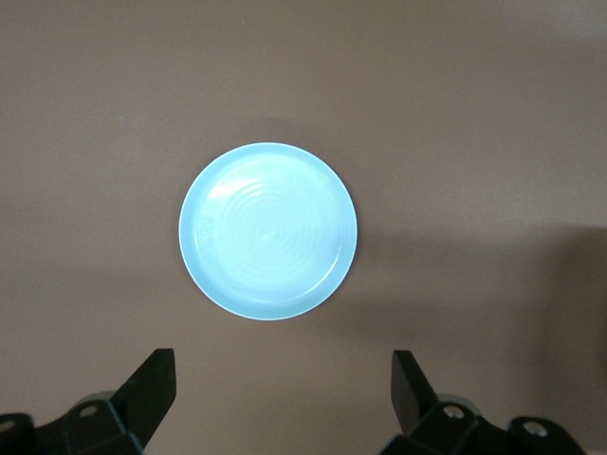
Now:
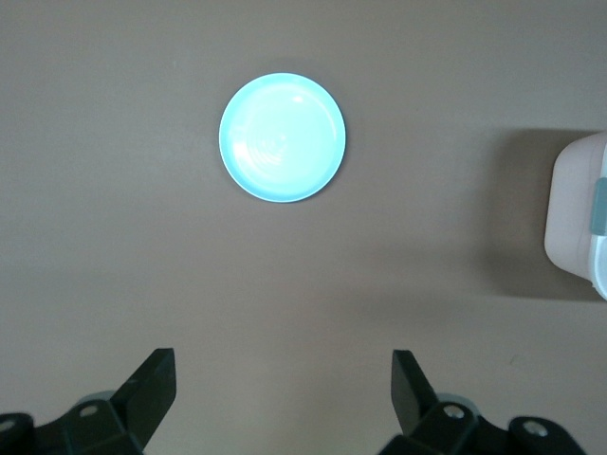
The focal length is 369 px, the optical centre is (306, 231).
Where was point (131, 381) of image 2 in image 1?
on the gripper
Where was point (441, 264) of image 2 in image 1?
[478, 402]
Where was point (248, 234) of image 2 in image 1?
[216, 356]
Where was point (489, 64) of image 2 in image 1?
[550, 141]
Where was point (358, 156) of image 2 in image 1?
[372, 256]
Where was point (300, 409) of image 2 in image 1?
out of view
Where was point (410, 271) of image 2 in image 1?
hidden
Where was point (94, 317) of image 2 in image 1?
out of view
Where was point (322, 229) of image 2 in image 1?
[320, 352]
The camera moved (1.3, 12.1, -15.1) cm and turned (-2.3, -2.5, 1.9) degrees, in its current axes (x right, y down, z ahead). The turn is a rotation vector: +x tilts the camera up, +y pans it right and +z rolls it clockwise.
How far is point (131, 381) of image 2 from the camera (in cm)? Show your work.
Same point in image 1: it moves with the camera, so can't triangulate
Depth ≈ 12.1 cm
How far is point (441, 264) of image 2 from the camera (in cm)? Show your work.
Same point in image 1: (478, 402)
Lens distortion: small
Without the rotation = (478, 402) rotated by (2.3, 2.5, -1.9) degrees = (500, 382)
Disparity in y = 382 − 264 = 118 px
Pixels from centre = 382 − 231 = 151 px
Depth = (focal length × move down − pixels from centre × move ahead) ÷ disparity = (369 × 12.1 − 151 × (-15.1)) ÷ 118 = (4464.9 − (-2280.1)) ÷ 118 = 6745 ÷ 118 = 57.2 cm
